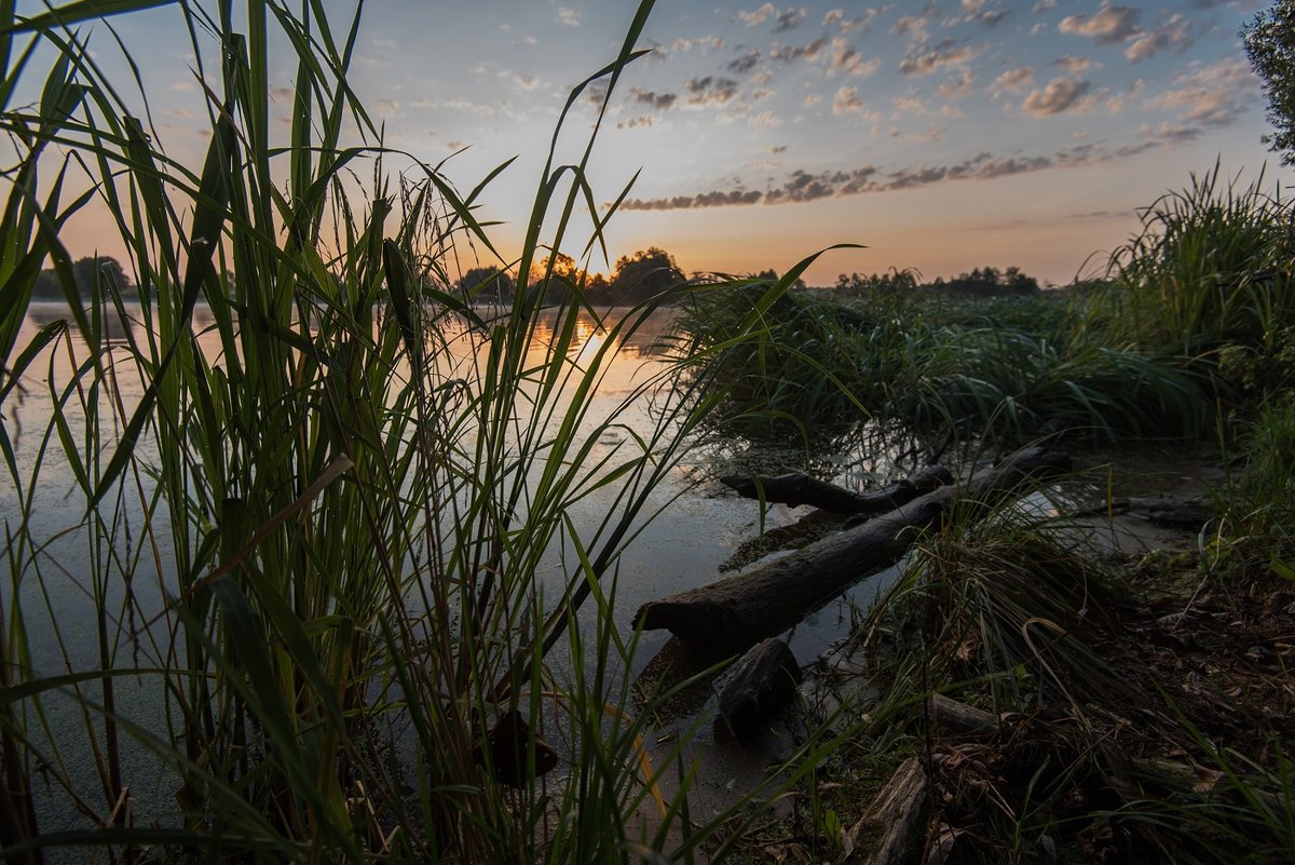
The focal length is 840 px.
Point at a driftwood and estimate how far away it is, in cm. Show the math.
Location: (825, 564)
Opposite edges: (650, 630), (1062, 455)
Apparent size = √((1062 − 650)² + (630 − 455)²) = 448 px
Physical size ≈ 190.0 cm
Distance from the camera = focal length × physical size / apparent size = 840 × 190.0 / 448 = 356.2 cm
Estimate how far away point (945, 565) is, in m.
3.035
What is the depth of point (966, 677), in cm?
280.4
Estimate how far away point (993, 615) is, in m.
2.785
